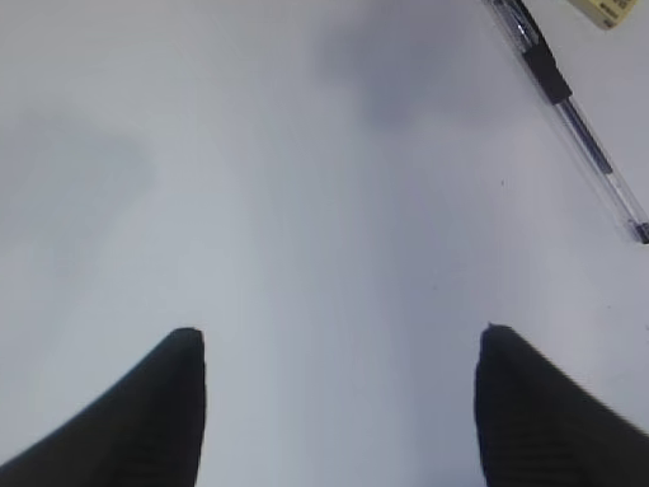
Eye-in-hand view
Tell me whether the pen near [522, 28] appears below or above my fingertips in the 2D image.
Above
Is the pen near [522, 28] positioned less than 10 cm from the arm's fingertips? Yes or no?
No
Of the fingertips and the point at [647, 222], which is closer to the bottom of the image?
The fingertips
